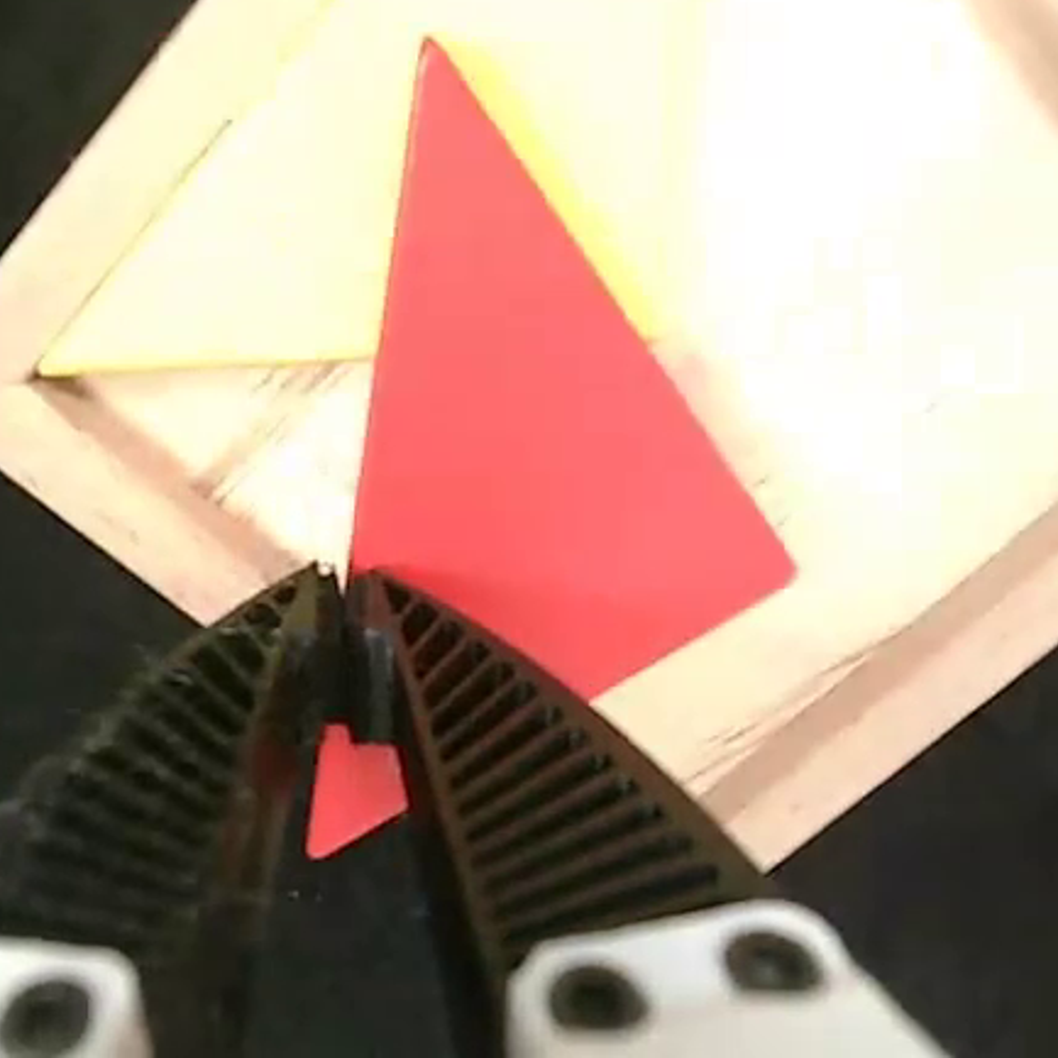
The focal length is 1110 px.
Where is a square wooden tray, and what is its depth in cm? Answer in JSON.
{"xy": [69, 460], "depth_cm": 13.2}
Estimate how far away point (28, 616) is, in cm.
14.0
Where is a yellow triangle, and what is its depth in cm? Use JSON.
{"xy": [289, 252], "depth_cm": 12.5}
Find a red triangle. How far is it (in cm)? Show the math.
Position in the image: (531, 426)
Edges: (362, 481), (614, 308)
Apparent size = √((614 − 362)² + (481 − 308)²) = 306 px
Real size ≈ 3.5 cm
Depth = focal length × real size ÷ apparent size = 1110 × 3.5 ÷ 306 = 12.7 cm
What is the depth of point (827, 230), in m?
0.13
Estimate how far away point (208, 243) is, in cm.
12.4
